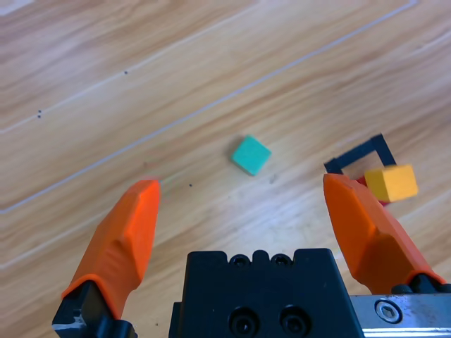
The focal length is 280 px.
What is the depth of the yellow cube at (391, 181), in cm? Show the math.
Physical size ≈ 4.3 cm
Edges: (387, 166), (396, 201)
Size in pixels = √((396 − 387)² + (201 − 166)²) = 36 px
Depth = focal length × physical size / size in pixels = 280 × 4.3 / 36 = 33.4 cm
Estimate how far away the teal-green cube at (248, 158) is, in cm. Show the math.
Physical size ≈ 4.0 cm
Edges: (242, 167), (260, 143)
Size in pixels = √((260 − 242)² + (167 − 143)²) = 30 px
Depth = focal length × physical size / size in pixels = 280 × 4.0 / 30 = 37.3 cm
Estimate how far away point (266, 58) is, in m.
0.408
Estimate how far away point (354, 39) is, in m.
0.416
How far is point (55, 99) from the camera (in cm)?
38.8
